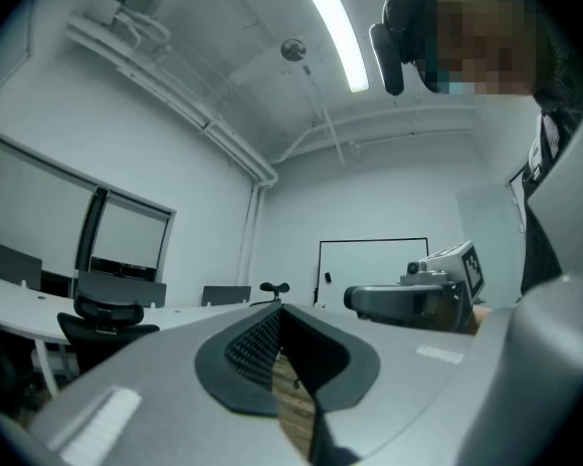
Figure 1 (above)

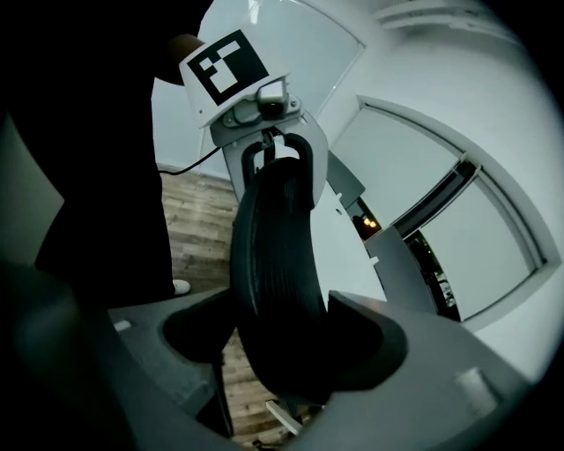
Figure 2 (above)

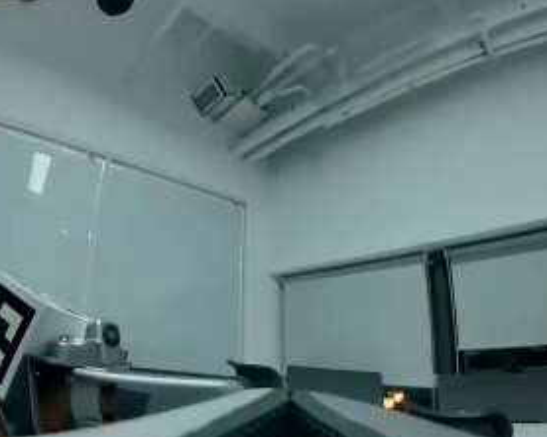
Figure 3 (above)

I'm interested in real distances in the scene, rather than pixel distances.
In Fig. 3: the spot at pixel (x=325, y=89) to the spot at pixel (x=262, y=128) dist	0.64 m
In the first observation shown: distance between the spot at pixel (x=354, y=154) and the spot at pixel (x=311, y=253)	1.68 m
